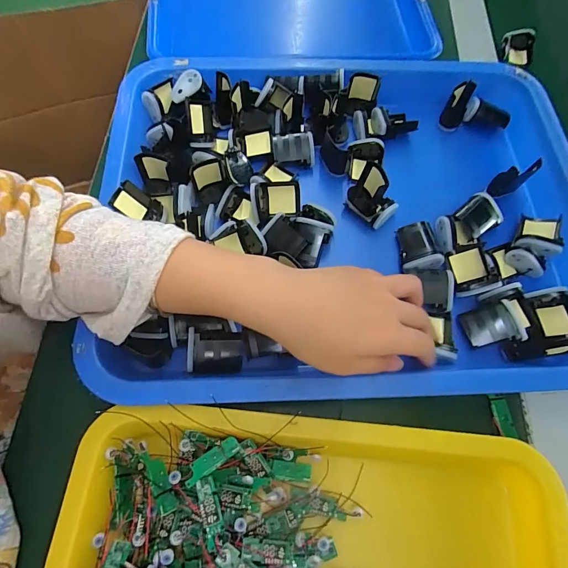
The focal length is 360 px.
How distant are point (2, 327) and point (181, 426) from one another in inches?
5.45

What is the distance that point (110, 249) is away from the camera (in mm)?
222

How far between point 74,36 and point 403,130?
2.326 ft

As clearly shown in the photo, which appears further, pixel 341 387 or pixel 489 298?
pixel 489 298

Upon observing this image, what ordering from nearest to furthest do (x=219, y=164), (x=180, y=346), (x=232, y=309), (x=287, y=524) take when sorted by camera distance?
(x=232, y=309) < (x=287, y=524) < (x=180, y=346) < (x=219, y=164)

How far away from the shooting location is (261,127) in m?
0.359

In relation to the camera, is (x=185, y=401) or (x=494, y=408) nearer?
(x=185, y=401)

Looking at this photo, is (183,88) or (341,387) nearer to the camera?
(341,387)

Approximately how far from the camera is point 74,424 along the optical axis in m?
0.271

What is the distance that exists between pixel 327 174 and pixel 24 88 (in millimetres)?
766

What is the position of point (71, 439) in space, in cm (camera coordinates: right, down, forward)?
(-15.8, 11.5, 26.7)

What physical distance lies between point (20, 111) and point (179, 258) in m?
0.849

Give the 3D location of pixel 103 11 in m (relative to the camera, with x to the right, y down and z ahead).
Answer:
(-0.338, -0.509, 0.674)

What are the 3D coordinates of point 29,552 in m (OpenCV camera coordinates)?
(-0.165, 0.173, 0.233)

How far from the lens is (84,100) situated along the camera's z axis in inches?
32.03

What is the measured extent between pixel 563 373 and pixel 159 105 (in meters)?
0.423

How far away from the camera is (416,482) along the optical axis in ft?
0.889

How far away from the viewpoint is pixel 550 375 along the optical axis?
0.870 ft

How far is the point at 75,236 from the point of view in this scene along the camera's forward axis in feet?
0.729

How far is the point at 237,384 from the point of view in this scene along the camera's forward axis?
0.255 meters

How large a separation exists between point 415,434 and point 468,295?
127mm

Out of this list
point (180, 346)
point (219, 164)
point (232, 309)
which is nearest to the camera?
point (232, 309)

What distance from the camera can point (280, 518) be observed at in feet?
0.816
